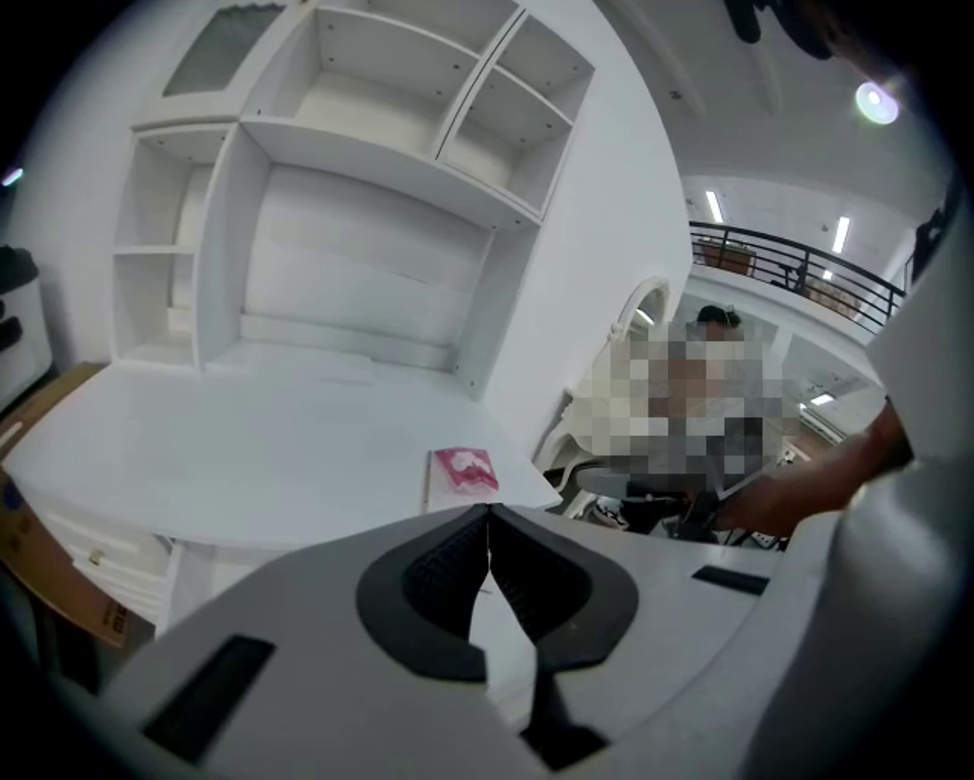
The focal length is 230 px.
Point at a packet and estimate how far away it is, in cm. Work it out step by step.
Position in the image: (464, 469)
Edge pixels: (427, 481), (495, 472)
Span in the image = √((495 − 427)² + (481 − 472)²) = 69 px
True span ≈ 10.7 cm
Depth = focal length × true span / span in the image = 230 × 10.7 / 69 = 35.7 cm
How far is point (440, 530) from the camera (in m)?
0.076
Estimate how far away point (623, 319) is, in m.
1.191
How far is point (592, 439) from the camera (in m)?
1.105
